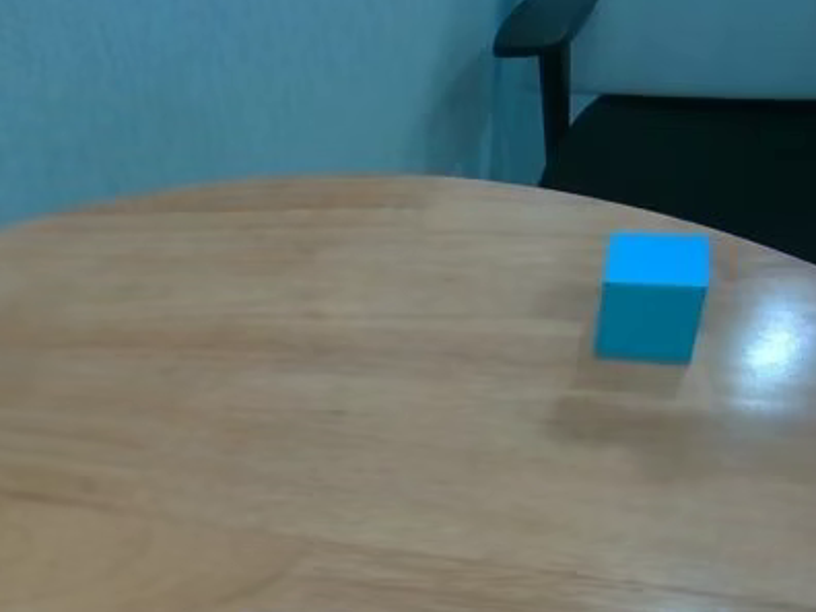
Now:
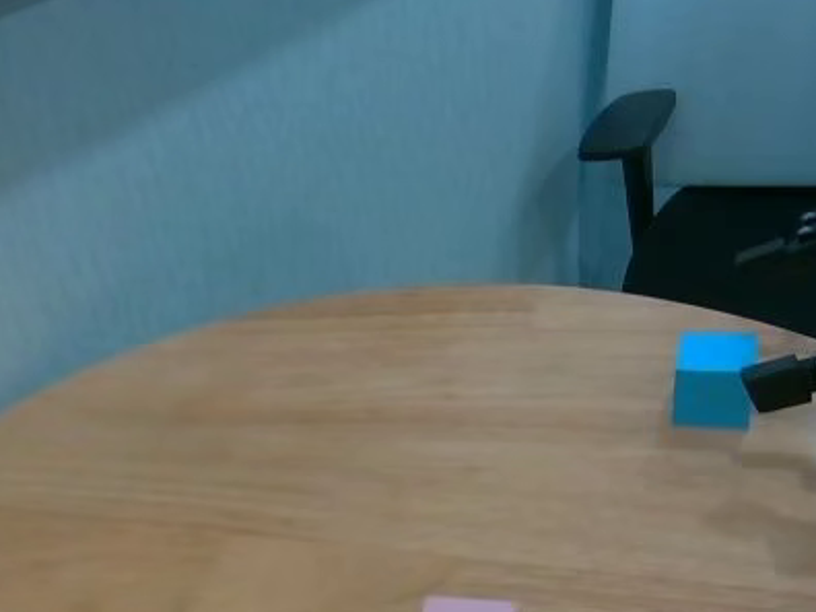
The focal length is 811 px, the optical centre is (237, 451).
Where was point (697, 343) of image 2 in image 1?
[631, 247]
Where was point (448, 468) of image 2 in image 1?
[303, 412]
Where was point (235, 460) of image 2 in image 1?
[34, 396]
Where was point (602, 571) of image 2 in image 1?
[496, 563]
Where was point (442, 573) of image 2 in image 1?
[281, 562]
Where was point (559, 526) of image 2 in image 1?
[442, 495]
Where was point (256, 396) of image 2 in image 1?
[73, 312]
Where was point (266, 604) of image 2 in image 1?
[40, 605]
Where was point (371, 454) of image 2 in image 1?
[208, 390]
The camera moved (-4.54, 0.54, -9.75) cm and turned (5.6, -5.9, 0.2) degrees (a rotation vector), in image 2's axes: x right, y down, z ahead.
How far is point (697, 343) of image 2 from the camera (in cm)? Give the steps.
Match in image 1: (631, 247)
Lens distortion: small
Corrected for the turn = (631, 247) rotated by (-5.6, 5.9, -0.2) degrees = (730, 319)
Shift in x = 730 - 697 = 33 px
Pixels from centre = 730 - 237 = 493 px
Depth = (focal length × move right - pixels from centre × move ahead) / shift = (811 × (-4.54) - 493 × (-9.75)) / 33 = (-3681.94 - (-4806.75)) / 33 = 1124.81 / 33 = 34.1 cm
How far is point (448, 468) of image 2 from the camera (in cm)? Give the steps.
Match in image 1: (303, 412)
Lens distortion: small
Corrected for the turn = (303, 412) rotated by (-5.6, 5.9, -0.2) degrees = (388, 491)
Shift in x = 388 - 448 = -60 px
Pixels from centre = 388 - 237 = 151 px
Depth = (focal length × move right - pixels from centre × move ahead) / shift = (811 × (-4.54) - 151 × (-9.75)) / (-60) = (-3681.94 - (-1472.25)) / (-60) = -2209.69 / (-60) = 36.8 cm
